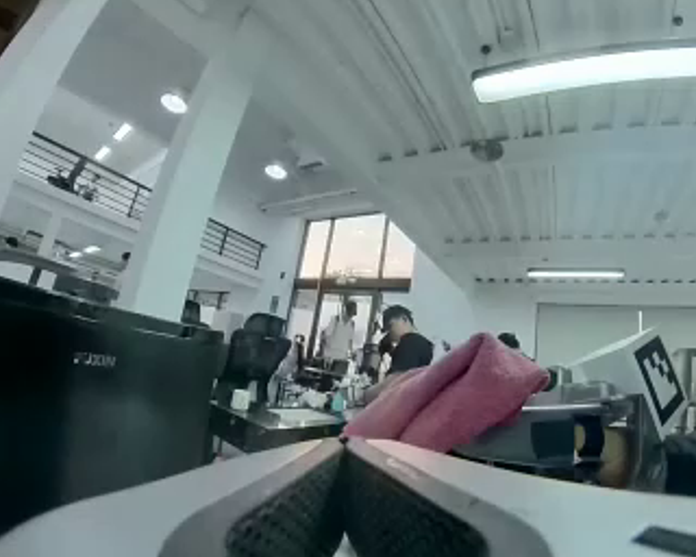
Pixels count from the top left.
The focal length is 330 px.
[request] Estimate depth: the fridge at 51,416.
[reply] approximately 298 mm
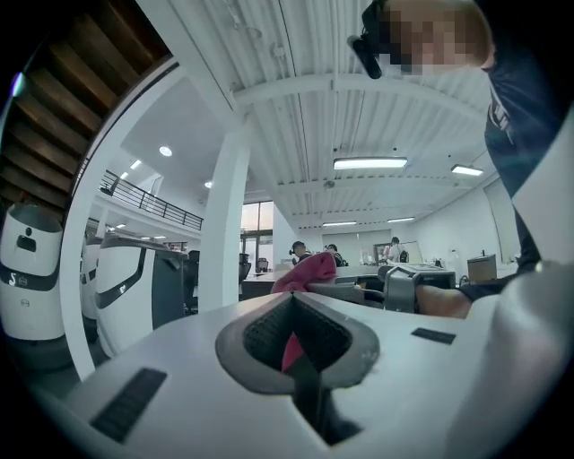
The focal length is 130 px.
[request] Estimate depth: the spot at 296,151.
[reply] approximately 2014 mm
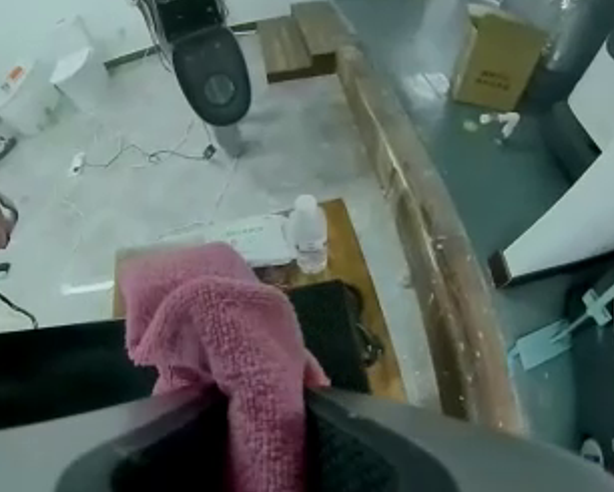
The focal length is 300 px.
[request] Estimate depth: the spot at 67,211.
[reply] approximately 1694 mm
